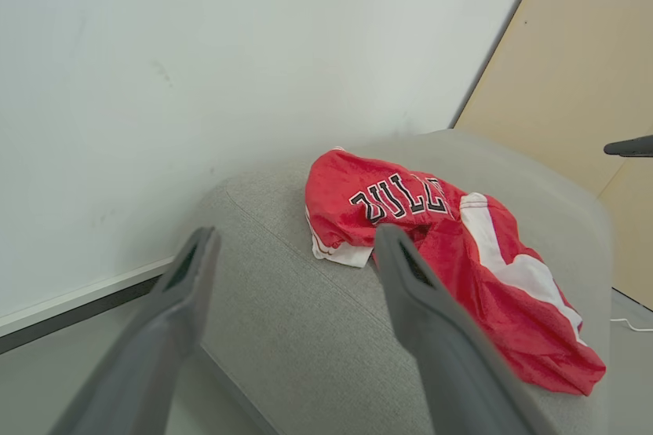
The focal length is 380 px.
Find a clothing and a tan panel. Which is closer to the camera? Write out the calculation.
Clothing: pixel (453, 253), depth ≈ 40.8 cm
Tan panel: pixel (649, 26), depth ≈ 117.9 cm
Depths: 40.8 < 117.9
Closer: clothing
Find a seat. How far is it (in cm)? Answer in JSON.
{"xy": [288, 301], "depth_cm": 45.1}
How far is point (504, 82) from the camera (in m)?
1.53
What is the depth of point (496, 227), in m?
0.40
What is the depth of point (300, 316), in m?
0.44
